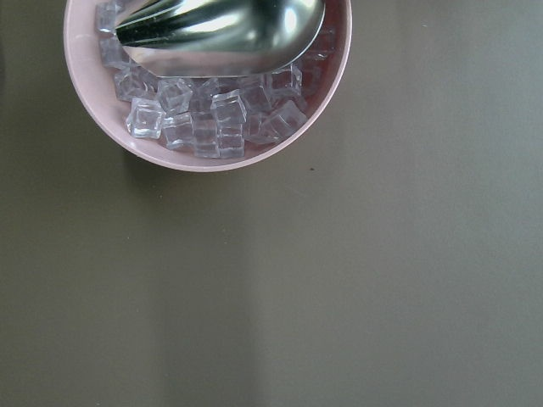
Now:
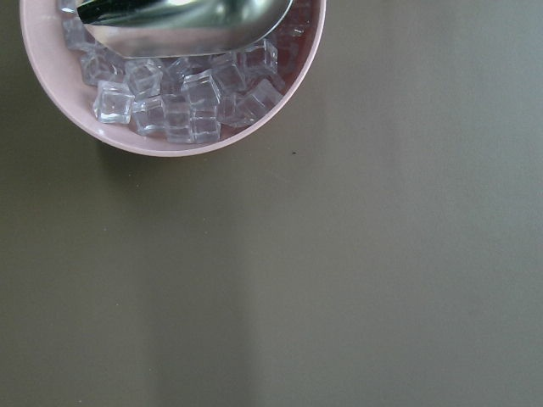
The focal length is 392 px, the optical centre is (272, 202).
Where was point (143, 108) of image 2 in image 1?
[173, 124]
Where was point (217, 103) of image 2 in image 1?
[243, 122]
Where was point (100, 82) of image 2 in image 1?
[134, 99]
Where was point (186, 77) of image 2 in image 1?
[214, 96]
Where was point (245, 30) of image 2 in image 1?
[275, 55]
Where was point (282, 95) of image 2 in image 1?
[306, 116]
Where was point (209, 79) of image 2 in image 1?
[237, 99]
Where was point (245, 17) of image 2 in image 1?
[276, 43]
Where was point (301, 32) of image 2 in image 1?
[325, 57]
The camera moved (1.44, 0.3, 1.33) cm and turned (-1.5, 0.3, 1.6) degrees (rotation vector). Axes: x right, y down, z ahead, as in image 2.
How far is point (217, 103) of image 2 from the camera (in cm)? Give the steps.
In image 1: (243, 122)
Lens distortion: small
Corrected for the turn = (243, 122) rotated by (1.5, -0.3, -1.6) degrees = (238, 112)
Disparity in x = 238 - 217 = 21 px
Pixels from centre = 238 - 272 = -34 px
Depth = (focal length * move right - pixels from centre * move ahead) / disparity = (392 * 1.44 - (-34) * 1.33) / 21 = (564.48 - (-45.22)) / 21 = 609.7 / 21 = 29.0 cm
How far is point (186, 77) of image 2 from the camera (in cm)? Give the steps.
In image 1: (214, 96)
Lens distortion: small
Corrected for the turn = (214, 96) rotated by (1.5, -0.3, -1.6) degrees = (208, 87)
Disparity in x = 208 - 186 = 22 px
Pixels from centre = 208 - 272 = -64 px
Depth = (focal length * move right - pixels from centre * move ahead) / disparity = (392 * 1.44 - (-64) * 1.33) / 22 = (564.48 - (-85.12)) / 22 = 649.6 / 22 = 29.5 cm
